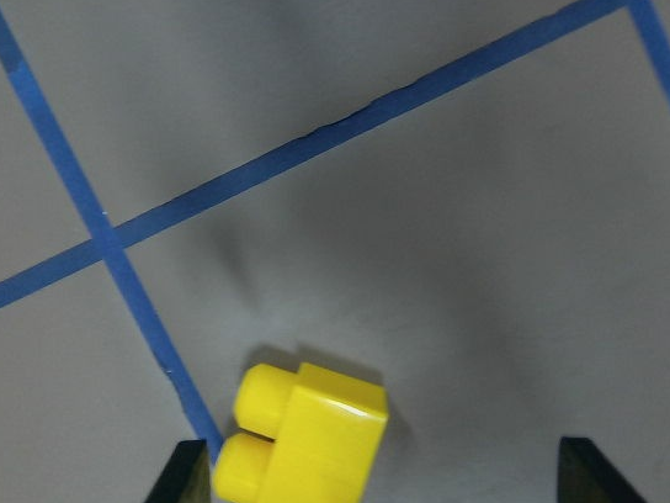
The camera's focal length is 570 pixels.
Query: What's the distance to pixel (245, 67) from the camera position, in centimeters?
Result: Roughly 22.9 cm.
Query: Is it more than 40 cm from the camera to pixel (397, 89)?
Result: no
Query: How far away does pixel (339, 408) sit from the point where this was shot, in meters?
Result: Close to 0.214 m.
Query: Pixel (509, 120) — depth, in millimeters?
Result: The depth is 227 mm.
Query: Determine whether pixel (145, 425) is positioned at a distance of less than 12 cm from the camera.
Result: no
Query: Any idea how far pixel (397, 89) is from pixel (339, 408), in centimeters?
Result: Around 12.6 cm, point to point.
